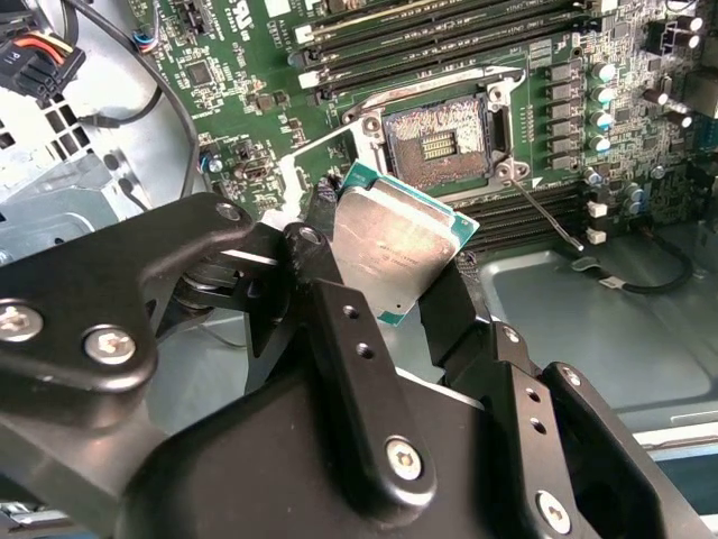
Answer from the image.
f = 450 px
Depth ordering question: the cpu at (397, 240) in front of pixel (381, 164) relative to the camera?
Yes
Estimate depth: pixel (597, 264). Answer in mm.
282
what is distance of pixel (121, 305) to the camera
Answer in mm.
71
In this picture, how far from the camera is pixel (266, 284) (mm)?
116
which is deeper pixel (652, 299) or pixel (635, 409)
pixel (652, 299)
